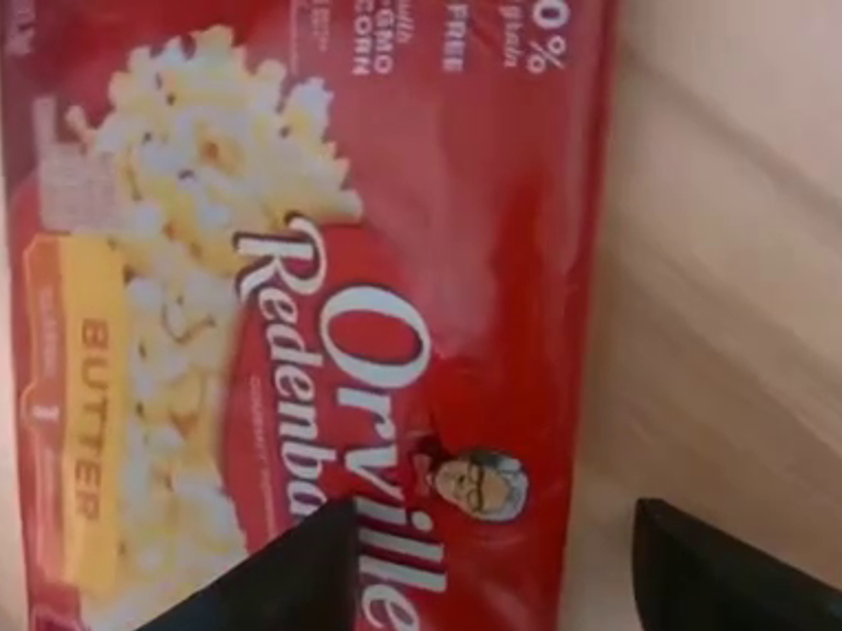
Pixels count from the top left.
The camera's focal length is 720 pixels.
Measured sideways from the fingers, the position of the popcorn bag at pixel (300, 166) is 3.0 centimetres left.
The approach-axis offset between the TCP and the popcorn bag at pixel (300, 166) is 1.0 centimetres.
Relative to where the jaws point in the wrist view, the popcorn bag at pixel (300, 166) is 5.1 centimetres up.
